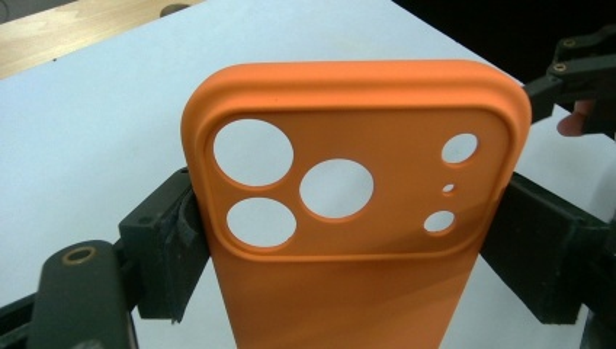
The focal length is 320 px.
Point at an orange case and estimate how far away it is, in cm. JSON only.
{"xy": [356, 287], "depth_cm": 9.2}
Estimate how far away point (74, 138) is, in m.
0.26
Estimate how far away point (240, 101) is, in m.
0.06
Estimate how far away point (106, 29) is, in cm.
35.4
